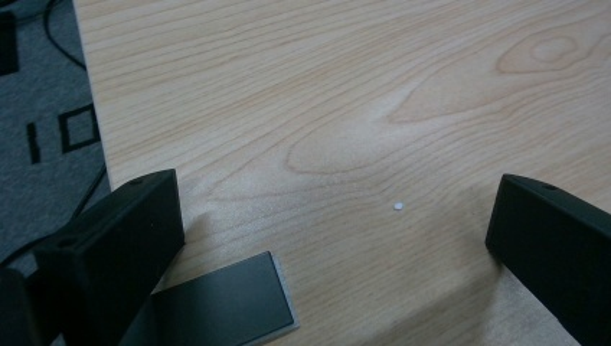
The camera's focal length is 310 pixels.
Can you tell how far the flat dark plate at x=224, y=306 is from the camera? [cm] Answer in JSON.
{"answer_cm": 8.7}

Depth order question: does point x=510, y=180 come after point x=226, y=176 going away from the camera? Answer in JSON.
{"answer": false}

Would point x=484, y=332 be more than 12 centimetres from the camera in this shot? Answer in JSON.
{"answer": false}

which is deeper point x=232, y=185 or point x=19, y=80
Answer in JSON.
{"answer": "point x=19, y=80"}

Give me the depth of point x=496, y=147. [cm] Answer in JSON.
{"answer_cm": 11.4}

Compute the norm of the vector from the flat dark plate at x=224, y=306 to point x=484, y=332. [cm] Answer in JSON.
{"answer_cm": 7.3}

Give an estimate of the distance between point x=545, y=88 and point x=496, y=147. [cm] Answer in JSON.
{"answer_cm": 4.1}

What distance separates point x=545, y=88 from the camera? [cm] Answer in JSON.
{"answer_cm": 12.8}

